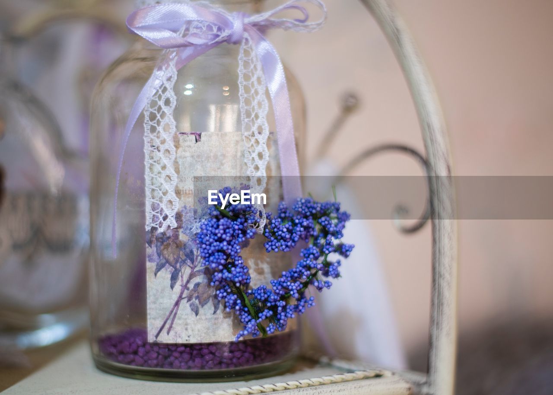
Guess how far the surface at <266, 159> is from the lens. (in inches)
15.7 in
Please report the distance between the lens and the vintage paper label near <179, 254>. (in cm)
39.1 cm
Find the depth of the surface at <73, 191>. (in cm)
55.5 cm
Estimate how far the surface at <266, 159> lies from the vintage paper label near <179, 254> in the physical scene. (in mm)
67 mm
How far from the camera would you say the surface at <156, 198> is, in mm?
392 mm
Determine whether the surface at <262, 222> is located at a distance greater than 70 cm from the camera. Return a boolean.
false
